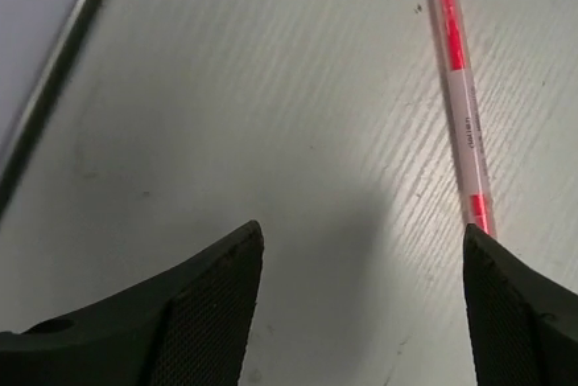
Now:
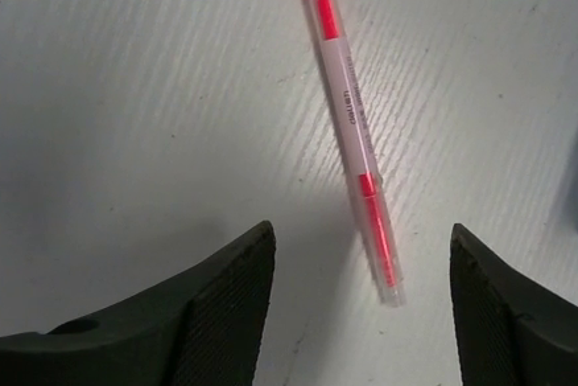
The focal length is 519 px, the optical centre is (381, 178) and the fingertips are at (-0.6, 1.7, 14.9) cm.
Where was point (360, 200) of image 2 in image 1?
[471, 218]
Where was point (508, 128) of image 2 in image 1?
out of view
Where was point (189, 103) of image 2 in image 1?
[327, 119]
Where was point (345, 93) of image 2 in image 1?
[466, 119]
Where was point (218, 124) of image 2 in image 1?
[347, 139]
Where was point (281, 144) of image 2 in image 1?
[404, 161]
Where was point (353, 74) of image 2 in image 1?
[474, 103]
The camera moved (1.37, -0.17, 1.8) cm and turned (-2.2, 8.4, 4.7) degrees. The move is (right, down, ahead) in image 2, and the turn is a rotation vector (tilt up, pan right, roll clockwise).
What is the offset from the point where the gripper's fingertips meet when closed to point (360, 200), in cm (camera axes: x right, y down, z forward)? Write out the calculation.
Match in image 1: (471, 218)
Lens distortion: small
Without the rotation = (471, 218) rotated by (2.2, -8.4, -4.7) degrees = (396, 193)
Parallax in x = 396 - 360 = 36 px
Pixels from centre = 396 - 381 = 15 px
Depth = (focal length * move right - pixels from centre * move ahead) / parallax = (519 * 1.37 - 15 * 1.8) / 36 = (711.03 - 27) / 36 = 684.03 / 36 = 19.0 cm
Right of the camera = (x - centre x) * depth / focal length = (360 - 381) * 19.0 / 519 = -0.8 cm
Down from the camera = (y - centre y) * depth / focal length = (200 - 178) * 19.0 / 519 = 0.8 cm
Offset = (right, down, depth) - fingertips = (-0.8, 0.8, 19.0) - (-0.6, 1.7, 14.9) = (-0.2, -0.9, 4.1) cm
Between the fingers? no
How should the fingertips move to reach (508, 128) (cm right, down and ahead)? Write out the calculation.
Match in image 1: out of view, so can't triangulate
Depth by eye: about 21.0 cm
Right of the camera = (x - centre x) * depth / focal length = (508 - 381) * 21.0 / 519 = 5.1 cm
Down from the camera = (y - centre y) * depth / focal length = (128 - 178) * 21.0 / 519 = -2.0 cm
Offset = (right, down, depth) - fingertips = (5.1, -2.0, 21.0) - (-0.6, 1.7, 14.9) = (5.7, -3.7, 6.1) cm
Between the fingers? no
